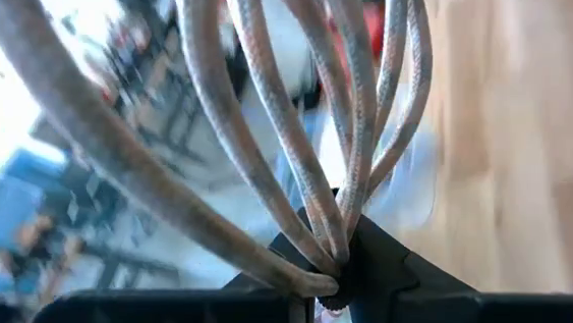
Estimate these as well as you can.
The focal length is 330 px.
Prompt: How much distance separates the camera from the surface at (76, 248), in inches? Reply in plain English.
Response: From the lens, the surface at (76, 248) is about 102.5 in away.

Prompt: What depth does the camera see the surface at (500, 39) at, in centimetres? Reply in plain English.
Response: The estimated depth of the surface at (500, 39) from the camera is 38.5 cm.

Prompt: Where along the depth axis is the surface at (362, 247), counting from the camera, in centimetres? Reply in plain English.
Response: From the viewpoint of this photo, the surface at (362, 247) is 8.1 cm away.

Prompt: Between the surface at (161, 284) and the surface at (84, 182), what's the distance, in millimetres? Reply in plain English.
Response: As the crow flies, the surface at (161, 284) to the surface at (84, 182) is 1077 mm.

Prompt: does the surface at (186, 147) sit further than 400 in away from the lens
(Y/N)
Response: N

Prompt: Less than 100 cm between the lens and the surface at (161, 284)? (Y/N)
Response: N

